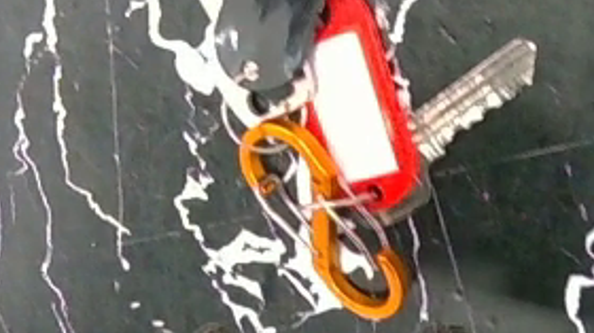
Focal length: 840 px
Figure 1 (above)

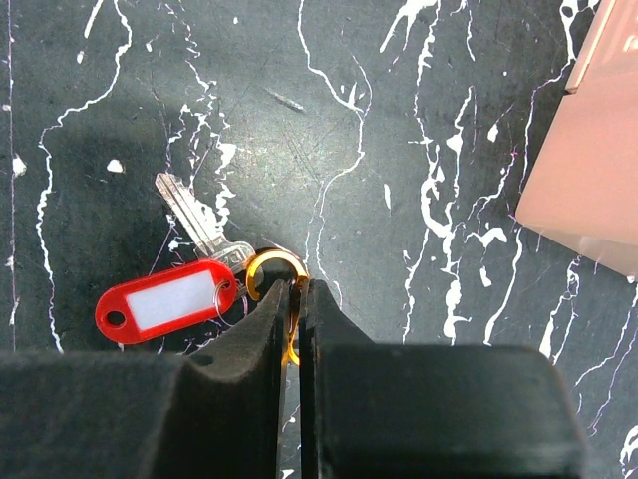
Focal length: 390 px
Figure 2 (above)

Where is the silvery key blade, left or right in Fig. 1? Right
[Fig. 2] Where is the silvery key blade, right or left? Left
